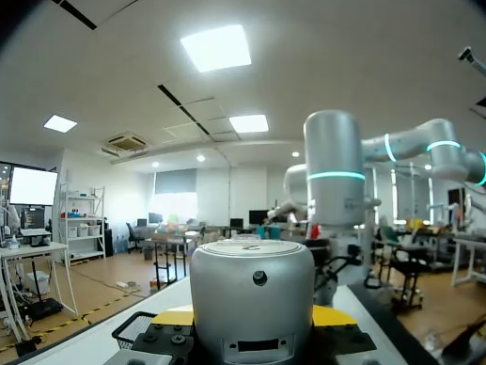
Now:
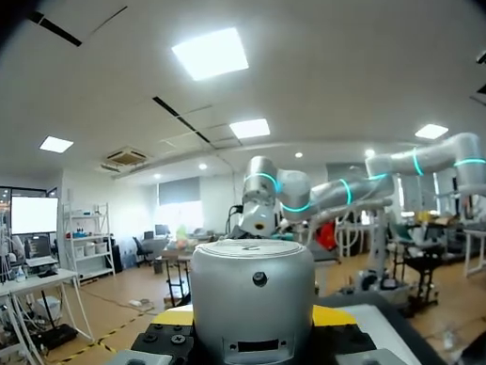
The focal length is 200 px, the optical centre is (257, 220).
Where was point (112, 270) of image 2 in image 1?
[103, 253]
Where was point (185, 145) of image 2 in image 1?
[185, 135]
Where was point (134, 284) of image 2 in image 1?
[123, 268]
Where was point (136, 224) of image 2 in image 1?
[131, 210]
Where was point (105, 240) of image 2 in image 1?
[99, 223]
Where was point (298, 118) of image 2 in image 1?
[297, 117]
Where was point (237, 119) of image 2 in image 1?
[237, 114]
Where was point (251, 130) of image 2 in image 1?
[250, 125]
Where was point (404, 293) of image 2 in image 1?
[388, 295]
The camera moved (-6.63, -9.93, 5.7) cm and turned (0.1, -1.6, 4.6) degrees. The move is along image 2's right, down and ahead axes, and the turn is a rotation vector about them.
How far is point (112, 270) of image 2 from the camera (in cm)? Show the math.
Match in image 1: (103, 253)
Lens distortion: too large to triangulate
Estimated depth ~ 376.7 cm
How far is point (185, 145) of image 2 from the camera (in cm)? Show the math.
Match in image 1: (185, 135)
Lens distortion: too large to triangulate
Estimated depth ~ 352.4 cm
